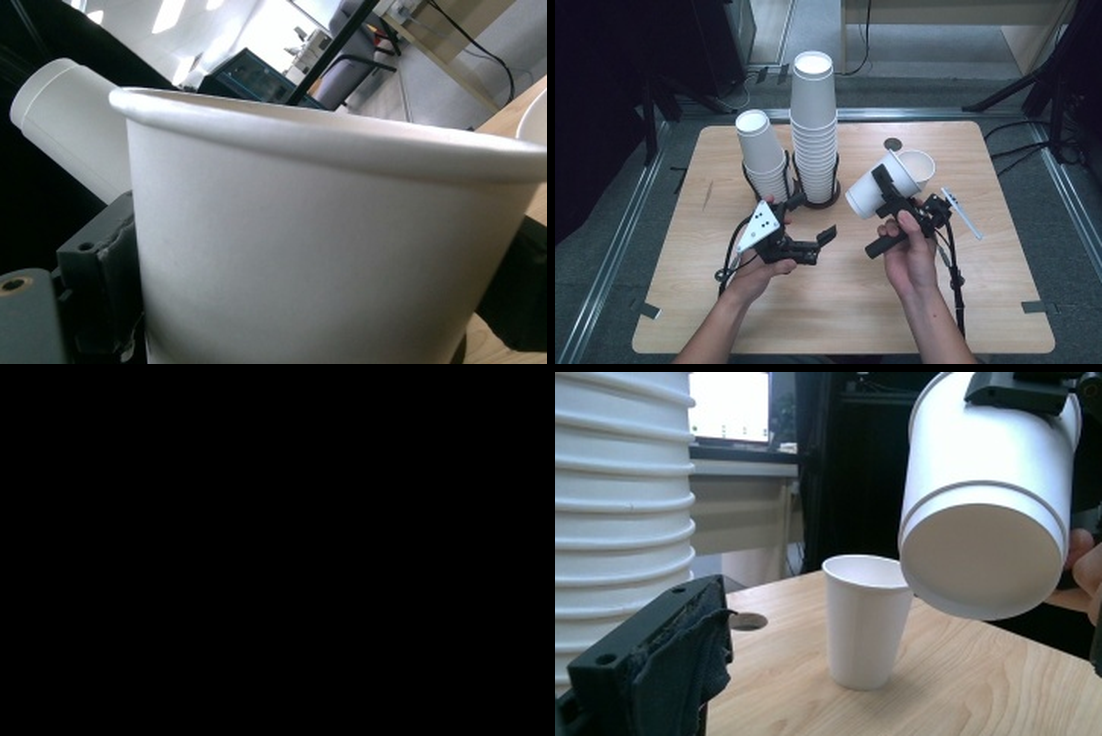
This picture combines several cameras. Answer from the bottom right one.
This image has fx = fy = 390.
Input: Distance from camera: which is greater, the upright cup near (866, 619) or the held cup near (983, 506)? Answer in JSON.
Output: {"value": "upright cup"}
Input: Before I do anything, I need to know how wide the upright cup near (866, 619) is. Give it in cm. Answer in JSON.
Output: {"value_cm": 7}
